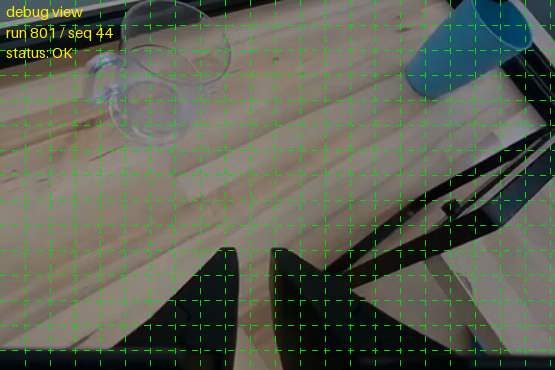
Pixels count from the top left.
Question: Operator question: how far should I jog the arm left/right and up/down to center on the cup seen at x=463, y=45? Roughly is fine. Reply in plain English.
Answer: Roughly 23 cm right and 6 cm up.

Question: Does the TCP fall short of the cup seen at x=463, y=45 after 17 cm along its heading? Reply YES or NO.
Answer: YES

